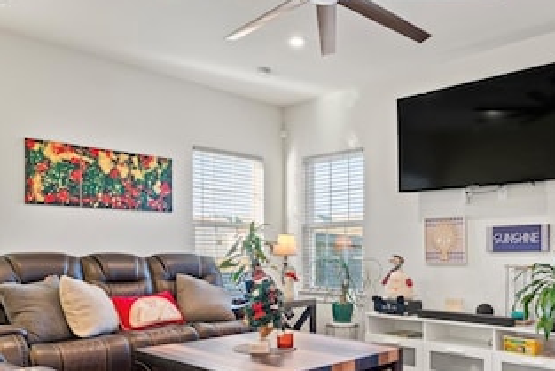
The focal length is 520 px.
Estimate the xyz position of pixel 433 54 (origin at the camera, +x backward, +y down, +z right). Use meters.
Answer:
(-4.45, -1.10, 1.34)

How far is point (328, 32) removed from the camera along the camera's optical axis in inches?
118

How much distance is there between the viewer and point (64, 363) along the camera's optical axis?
3.41m

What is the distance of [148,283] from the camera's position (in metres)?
4.55

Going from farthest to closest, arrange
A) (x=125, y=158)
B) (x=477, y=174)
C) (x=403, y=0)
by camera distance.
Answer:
(x=125, y=158) → (x=477, y=174) → (x=403, y=0)

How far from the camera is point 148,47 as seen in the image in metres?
4.61

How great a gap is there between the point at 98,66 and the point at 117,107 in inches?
14.3

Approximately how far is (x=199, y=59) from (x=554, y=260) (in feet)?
11.1

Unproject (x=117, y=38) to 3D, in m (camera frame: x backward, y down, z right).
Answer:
(-4.47, -1.12, -1.21)

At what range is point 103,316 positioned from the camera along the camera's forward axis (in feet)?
12.5

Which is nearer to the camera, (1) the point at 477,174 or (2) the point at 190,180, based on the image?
(1) the point at 477,174

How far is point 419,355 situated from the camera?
4.05 m

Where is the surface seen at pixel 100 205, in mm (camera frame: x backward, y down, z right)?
(-4822, 199, -1504)

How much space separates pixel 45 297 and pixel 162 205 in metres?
1.61

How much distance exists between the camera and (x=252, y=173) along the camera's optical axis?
599 centimetres

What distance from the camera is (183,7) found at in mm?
3818

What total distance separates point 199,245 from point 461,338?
277cm

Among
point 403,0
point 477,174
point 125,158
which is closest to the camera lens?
point 403,0

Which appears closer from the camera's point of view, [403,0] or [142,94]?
[403,0]

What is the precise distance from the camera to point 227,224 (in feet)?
18.8

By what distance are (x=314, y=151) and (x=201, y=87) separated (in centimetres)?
134

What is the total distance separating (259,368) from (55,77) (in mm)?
3261

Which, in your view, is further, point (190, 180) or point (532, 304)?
point (190, 180)
